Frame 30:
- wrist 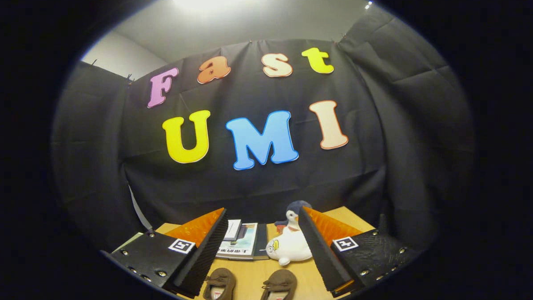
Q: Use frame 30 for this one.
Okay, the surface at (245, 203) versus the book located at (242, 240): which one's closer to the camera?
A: book located at (242, 240)
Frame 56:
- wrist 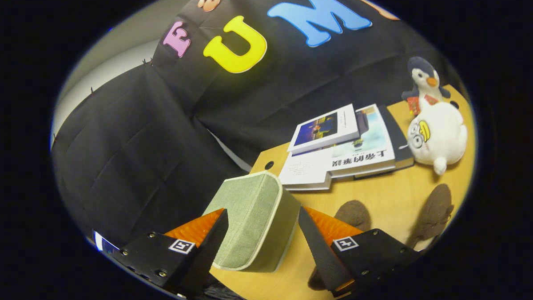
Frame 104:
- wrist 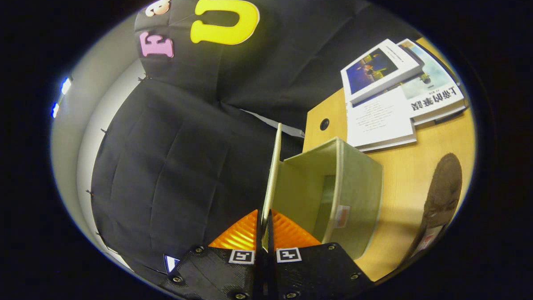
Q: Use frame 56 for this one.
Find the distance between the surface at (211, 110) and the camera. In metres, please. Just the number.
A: 0.886
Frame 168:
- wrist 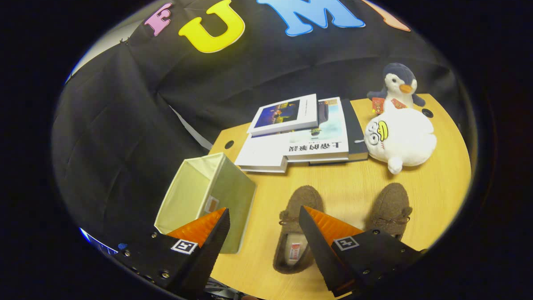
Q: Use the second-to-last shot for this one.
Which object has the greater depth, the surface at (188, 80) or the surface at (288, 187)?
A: surface at (188, 80)
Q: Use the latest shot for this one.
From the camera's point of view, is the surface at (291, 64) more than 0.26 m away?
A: Yes
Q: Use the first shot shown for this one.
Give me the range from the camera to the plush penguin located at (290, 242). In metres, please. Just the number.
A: 0.360
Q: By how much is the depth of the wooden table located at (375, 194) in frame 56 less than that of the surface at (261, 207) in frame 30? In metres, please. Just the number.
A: 0.488
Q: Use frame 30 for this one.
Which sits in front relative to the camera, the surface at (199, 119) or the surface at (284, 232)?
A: surface at (284, 232)
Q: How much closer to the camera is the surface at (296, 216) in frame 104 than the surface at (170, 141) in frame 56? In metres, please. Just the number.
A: 0.512
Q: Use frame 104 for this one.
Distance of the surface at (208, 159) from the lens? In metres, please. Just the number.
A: 0.864
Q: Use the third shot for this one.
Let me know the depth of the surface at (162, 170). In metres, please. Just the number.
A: 0.738
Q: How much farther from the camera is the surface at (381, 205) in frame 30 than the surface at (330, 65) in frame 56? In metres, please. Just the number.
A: 0.258
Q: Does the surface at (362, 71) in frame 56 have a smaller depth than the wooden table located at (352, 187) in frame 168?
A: No
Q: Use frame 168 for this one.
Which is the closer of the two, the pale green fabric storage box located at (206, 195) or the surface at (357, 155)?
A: pale green fabric storage box located at (206, 195)
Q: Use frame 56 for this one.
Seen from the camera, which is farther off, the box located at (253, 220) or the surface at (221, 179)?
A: surface at (221, 179)
